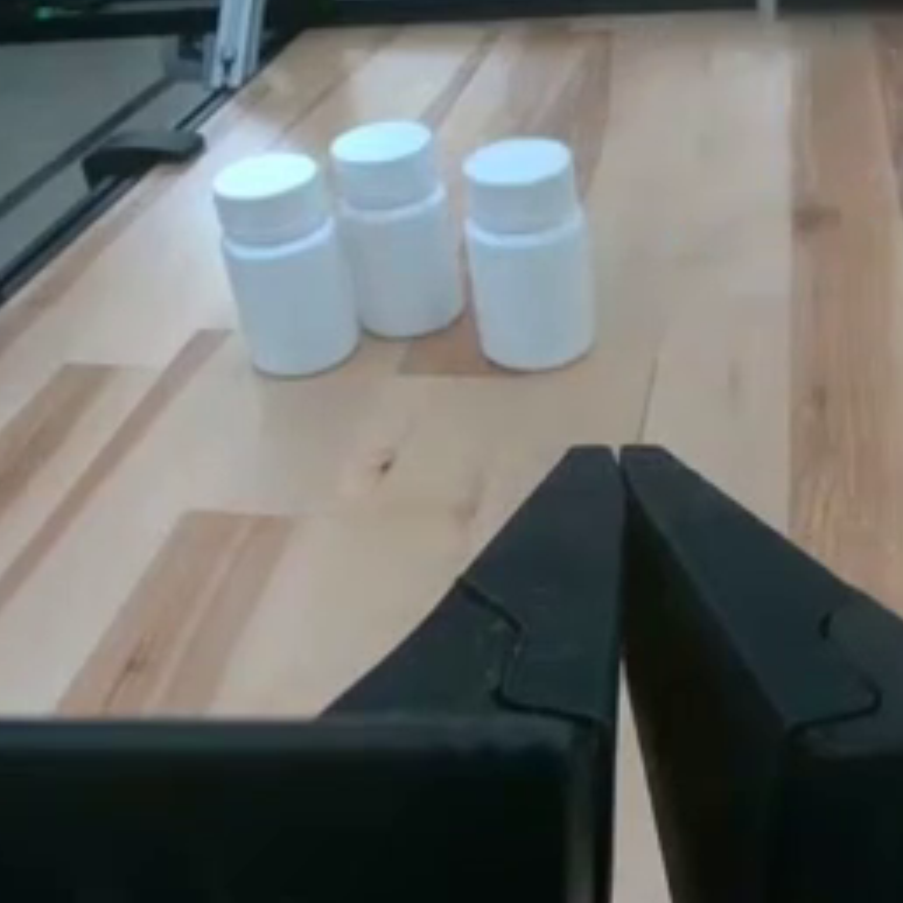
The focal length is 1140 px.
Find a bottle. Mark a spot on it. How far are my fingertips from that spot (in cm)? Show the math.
Where the fingertips would meet: at (625, 487), depth ≈ 10.9 cm
Bottle: at (274, 215), depth ≈ 37.0 cm
Forward = object depth − fingertip depth = 37.0 − 10.9 = 26.1 cm
Right of the fingertips ≈ -8.9 cm
Down from the fingertips ≈ -4.4 cm
Distance = √(forward² + right² + down²) = √(26.1² + (-8.9)² + (-4.4)²) = 27.9 cm
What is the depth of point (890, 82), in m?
0.579
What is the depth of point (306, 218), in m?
0.376
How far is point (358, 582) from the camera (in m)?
0.309
